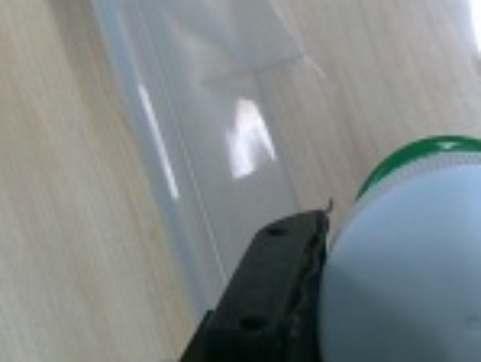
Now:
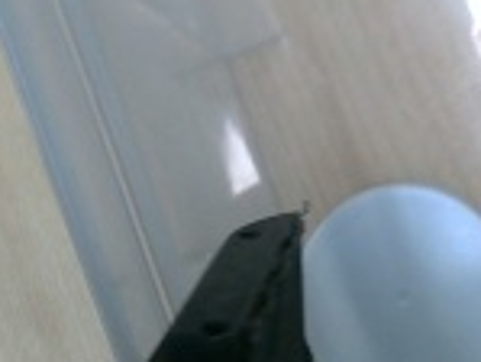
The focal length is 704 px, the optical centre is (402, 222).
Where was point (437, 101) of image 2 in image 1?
[434, 117]
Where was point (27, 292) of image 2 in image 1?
[74, 263]
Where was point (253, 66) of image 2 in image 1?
[278, 78]
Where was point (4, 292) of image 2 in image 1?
[55, 262]
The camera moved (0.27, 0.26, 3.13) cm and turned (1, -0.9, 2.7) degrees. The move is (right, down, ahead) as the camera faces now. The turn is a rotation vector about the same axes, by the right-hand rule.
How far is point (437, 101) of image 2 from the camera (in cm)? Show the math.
In image 1: (434, 117)
Lens distortion: small
Without the rotation = (434, 117) rotated by (-1, 0.9, -2.7) degrees = (440, 128)
Parallax in y = 128 - 101 = 27 px
Pixels from centre = 128 - 222 = -94 px
Depth = (focal length × move down - pixels from centre × move ahead) / parallax = (704 × 0.26 - (-94) × 3.13) / 27 = (183.04 - (-294.22)) / 27 = 477.26 / 27 = 17.7 cm
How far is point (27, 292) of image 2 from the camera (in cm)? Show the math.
In image 1: (74, 263)
Lens distortion: small
Without the rotation = (74, 263) rotated by (-1, 0.9, -2.7) degrees = (89, 290)
Parallax in x = 89 - 27 = 62 px
Pixels from centre = 89 - 402 = -313 px
Depth = (focal length × move right - pixels from centre × move ahead) / parallax = (704 × 0.27 - (-313) × 3.13) / 62 = (190.08 - (-979.69)) / 62 = 1169.77 / 62 = 18.9 cm
